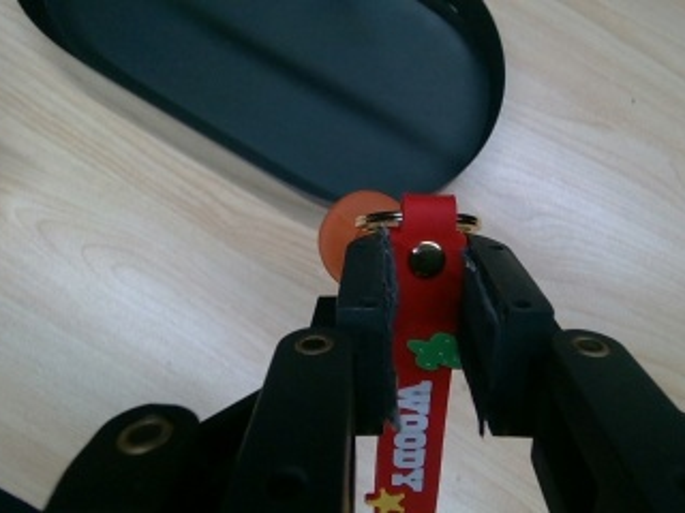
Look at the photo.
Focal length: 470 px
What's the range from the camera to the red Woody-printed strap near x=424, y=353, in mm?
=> 104 mm
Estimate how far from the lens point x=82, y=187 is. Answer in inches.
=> 11.5 in
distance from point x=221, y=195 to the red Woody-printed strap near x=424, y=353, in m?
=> 0.211 m
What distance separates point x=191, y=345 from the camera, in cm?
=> 28.1 cm
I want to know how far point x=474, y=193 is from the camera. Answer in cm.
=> 27.8 cm
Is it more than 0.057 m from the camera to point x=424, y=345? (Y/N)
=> Y
